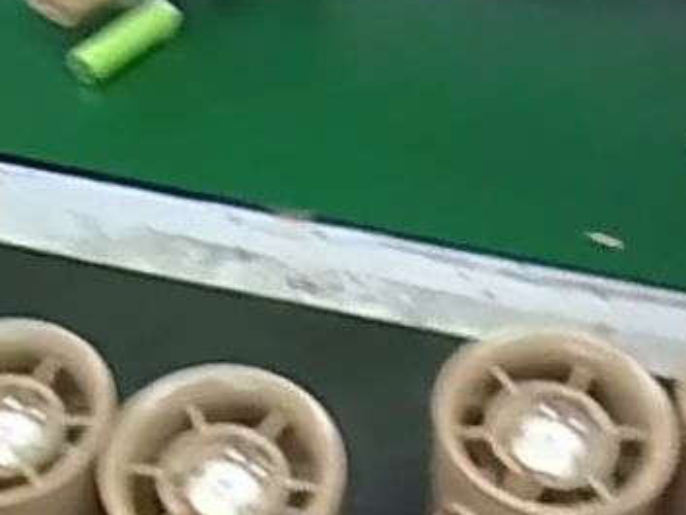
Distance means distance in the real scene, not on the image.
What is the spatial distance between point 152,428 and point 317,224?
0.472ft

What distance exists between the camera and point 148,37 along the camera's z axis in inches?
19.53

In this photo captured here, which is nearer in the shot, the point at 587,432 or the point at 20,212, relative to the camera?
the point at 587,432

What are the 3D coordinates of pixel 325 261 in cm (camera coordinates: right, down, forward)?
(-0.6, 0.1, 41.3)

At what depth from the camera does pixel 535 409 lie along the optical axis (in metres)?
0.314

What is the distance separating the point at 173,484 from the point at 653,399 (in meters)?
0.121

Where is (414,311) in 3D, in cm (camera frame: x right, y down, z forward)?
(2.3, 1.8, 39.6)

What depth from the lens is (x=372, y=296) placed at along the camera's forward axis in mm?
403

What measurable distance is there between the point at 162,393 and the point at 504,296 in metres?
0.147

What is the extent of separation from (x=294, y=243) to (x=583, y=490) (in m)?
0.153

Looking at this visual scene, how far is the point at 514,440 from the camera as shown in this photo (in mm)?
310

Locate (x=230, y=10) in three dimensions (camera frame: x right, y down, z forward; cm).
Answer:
(-5.6, -12.3, 60.3)

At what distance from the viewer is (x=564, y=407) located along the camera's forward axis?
1.038ft

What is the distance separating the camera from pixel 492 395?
1.045 feet

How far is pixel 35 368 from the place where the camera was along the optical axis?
31.9 cm

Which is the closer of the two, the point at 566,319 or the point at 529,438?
the point at 529,438

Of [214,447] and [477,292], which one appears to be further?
[477,292]

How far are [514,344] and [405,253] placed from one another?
0.102 m

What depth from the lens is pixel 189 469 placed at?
0.303m

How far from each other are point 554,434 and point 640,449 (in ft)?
0.069

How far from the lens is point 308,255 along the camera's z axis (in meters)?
0.415
